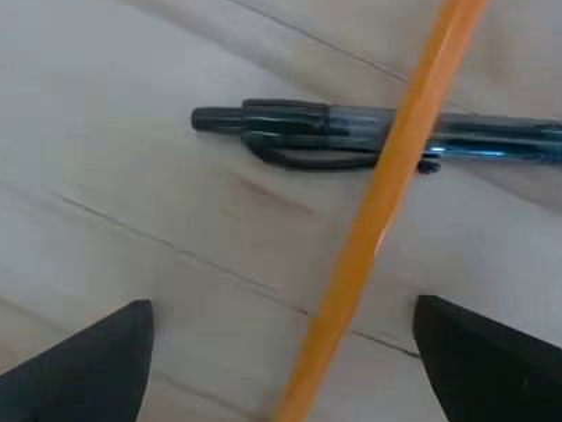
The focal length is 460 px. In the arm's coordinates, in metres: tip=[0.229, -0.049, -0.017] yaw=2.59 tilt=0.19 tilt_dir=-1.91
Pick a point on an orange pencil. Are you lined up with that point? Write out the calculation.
Orange pencil: pixel (380, 222)
Spot straight below the gripper: (285, 312)
Offset right in the image ≈ 0.018 m
Offset up in the image ≈ 0.024 m
Image right, in the arm's axes = (cos(yaw), sin(yaw)) = (cos(2.59), sin(2.59)) = (-0.852, 0.524)
Image up, in the arm's axes = (-sin(yaw), cos(yaw)) = (-0.524, -0.852)
Move = offset right × image right + offset up × image up = 0.018 × (-0.852, 0.524) + 0.024 × (-0.524, -0.852) = (-0.028, -0.011) m
Goal = tip + move = (0.229, -0.049) + (-0.028, -0.011) = (0.201, -0.060) m
Length of the move = √((-0.028)² + (-0.011)²) = 0.030 m
Lined up (within 0.02 m)? 0.030 ≥ 0.02, so no
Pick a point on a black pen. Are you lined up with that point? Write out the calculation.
Black pen: pixel (493, 141)
Spot straight below the gripper: (285, 312)
Offset right in the image ≈ 0.043 m
Offset up in the image ≈ 0.041 m
Image right, in the arm's axes = (cos(yaw), sin(yaw)) = (cos(2.59), sin(2.59)) = (-0.852, 0.524)
Image up, in the arm's axes = (-sin(yaw), cos(yaw)) = (-0.524, -0.852)
Move = offset right × image right + offset up × image up = 0.043 × (-0.852, 0.524) + 0.041 × (-0.524, -0.852) = (-0.058, -0.012) m
Goal = tip + move = (0.229, -0.049) + (-0.058, -0.012) = (0.171, -0.061) m
Length of the move = √((-0.058)² + (-0.012)²) = 0.059 m
Lined up (within 0.02 m)? 0.059 ≥ 0.02, so no
